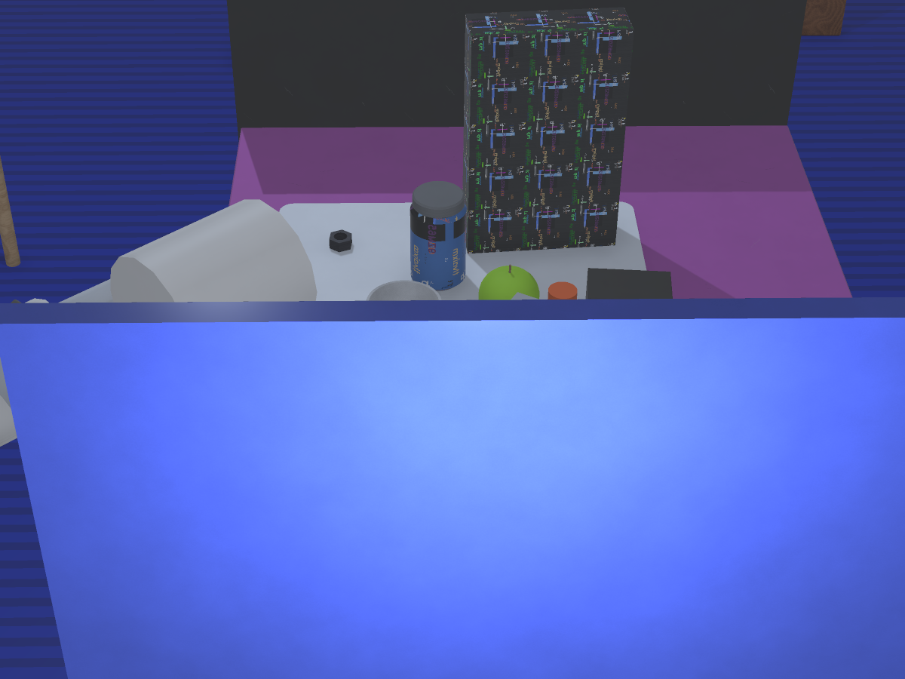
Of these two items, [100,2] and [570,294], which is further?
[100,2]

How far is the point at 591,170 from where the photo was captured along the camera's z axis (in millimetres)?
1862

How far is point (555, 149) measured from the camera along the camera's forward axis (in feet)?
6.034

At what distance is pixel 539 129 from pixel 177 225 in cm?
158.7

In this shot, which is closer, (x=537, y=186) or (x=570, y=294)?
(x=570, y=294)

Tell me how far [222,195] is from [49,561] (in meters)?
2.375

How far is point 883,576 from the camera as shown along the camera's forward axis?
105.8 centimetres

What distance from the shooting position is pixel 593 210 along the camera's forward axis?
6.223 feet

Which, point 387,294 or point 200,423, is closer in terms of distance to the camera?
point 200,423

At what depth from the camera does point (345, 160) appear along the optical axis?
208.9 centimetres

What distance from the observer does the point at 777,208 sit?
2007 mm

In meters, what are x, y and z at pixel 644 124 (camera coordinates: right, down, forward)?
(0.268, -0.301, 2.214)

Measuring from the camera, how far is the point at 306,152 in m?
2.103

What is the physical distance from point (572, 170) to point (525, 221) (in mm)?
86

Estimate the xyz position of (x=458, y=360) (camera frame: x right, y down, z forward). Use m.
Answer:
(0.004, 0.012, 0.937)

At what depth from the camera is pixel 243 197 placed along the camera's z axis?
201.6 centimetres

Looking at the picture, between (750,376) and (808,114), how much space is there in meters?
2.827
